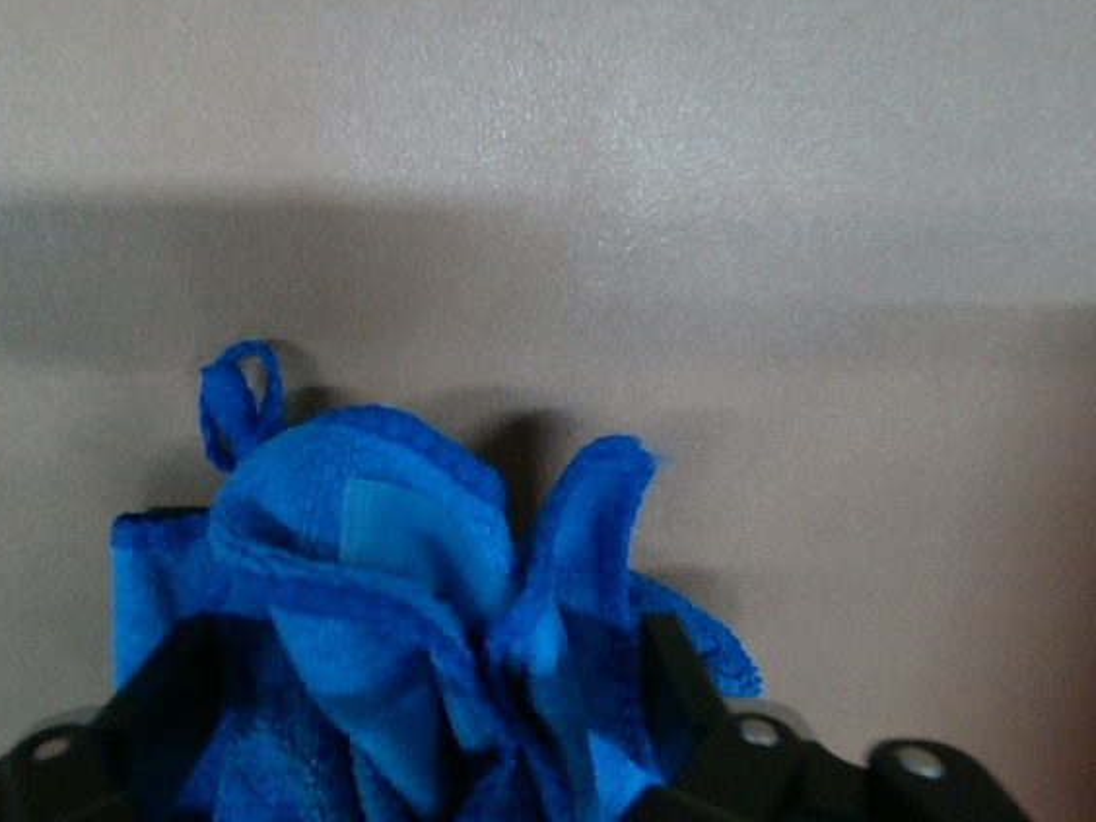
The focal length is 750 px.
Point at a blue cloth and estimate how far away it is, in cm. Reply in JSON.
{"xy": [428, 667], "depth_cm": 12.0}
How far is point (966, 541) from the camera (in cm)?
15.5
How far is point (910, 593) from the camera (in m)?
0.157
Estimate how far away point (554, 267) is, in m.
0.137
